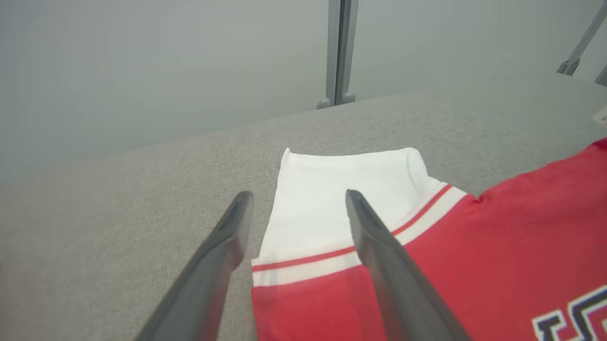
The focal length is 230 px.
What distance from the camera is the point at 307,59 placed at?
534mm

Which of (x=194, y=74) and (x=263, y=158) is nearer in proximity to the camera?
(x=263, y=158)

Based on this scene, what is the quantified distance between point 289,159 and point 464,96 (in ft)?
0.905

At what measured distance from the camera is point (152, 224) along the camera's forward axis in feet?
0.588

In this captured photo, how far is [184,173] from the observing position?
225 mm

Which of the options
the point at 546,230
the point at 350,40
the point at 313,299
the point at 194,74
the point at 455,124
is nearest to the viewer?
the point at 313,299

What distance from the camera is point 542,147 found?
221 millimetres

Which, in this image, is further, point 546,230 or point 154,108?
point 154,108

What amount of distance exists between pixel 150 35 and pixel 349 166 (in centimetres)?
44.7

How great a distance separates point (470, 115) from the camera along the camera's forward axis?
0.275 metres

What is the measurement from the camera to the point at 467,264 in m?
0.138

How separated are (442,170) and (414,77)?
583mm

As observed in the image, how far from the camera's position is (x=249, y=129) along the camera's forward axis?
287mm

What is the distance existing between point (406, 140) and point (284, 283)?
187 millimetres

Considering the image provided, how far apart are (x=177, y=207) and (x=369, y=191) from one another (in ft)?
0.510

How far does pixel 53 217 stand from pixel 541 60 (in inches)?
51.53

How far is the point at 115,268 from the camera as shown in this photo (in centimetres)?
15.3

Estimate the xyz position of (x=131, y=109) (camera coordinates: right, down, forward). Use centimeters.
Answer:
(-35.1, -14.6, 46.9)

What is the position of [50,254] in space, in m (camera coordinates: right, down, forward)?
(-0.189, 0.055, 0.165)

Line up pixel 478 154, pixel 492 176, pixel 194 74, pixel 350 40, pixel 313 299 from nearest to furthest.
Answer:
pixel 313 299
pixel 492 176
pixel 478 154
pixel 194 74
pixel 350 40

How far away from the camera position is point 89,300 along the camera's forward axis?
138mm

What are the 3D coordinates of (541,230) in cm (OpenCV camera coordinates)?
(16.1, 3.4, 15.0)

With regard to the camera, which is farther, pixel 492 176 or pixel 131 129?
pixel 131 129
